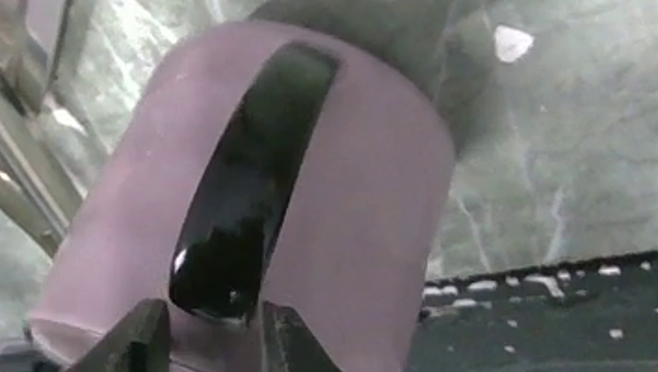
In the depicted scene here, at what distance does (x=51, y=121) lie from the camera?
0.307 meters

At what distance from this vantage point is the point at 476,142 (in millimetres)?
220

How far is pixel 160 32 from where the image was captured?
0.241 meters

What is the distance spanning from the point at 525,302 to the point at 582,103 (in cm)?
8.6

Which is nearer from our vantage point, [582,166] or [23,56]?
[582,166]

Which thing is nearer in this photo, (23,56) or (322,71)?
(322,71)

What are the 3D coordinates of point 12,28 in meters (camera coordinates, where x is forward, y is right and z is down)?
(0.260, -0.105, -0.052)

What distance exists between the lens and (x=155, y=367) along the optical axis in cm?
12.8

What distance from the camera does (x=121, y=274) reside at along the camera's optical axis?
17.0 centimetres

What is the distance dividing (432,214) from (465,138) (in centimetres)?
3.2

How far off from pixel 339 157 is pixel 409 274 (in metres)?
0.032

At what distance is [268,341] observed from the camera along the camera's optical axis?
12.4 cm

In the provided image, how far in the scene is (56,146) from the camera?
318mm

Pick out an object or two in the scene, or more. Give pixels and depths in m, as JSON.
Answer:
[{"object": "dark handle", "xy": [248, 205], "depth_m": 0.149}]

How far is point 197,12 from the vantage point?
22.8 cm

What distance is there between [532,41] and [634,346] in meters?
0.114

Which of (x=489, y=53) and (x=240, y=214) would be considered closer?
(x=240, y=214)

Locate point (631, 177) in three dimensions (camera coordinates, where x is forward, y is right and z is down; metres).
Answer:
(0.207, 0.074, -0.002)
